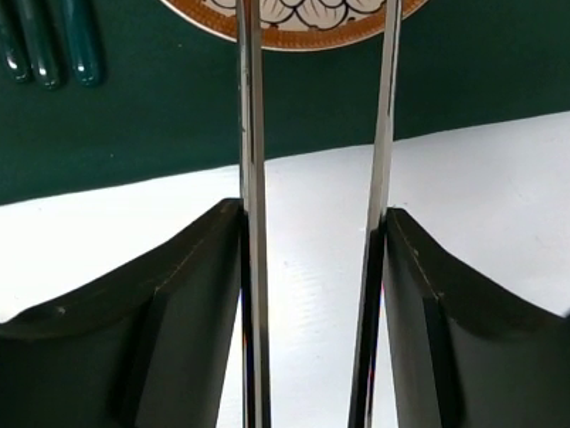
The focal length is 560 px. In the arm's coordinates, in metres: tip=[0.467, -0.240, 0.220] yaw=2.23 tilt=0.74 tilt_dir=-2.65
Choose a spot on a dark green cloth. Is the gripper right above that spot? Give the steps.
Dark green cloth: at (533, 30)
Going straight down, the gripper lands at: (276, 132)
Offset right in the picture ≈ 0.160 m
Offset up in the picture ≈ 0.062 m
Picture right, in the arm's axes = (cos(yaw), sin(yaw)) = (cos(2.23), sin(2.23)) = (-0.612, 0.790)
Picture up, in the arm's axes = (-sin(yaw), cos(yaw)) = (-0.790, -0.612)
Move = offset right * picture right + offset up * picture up = 0.160 * (-0.612, 0.790) + 0.062 * (-0.790, -0.612) = (-0.147, 0.088) m
New position = tip + move = (0.467, -0.240) + (-0.147, 0.088) = (0.320, -0.152) m
Length of the move = sqrt((-0.147)^2 + 0.088^2) = 0.171 m
Lined up (within 0.02 m)? 0.171 >= 0.02, so no
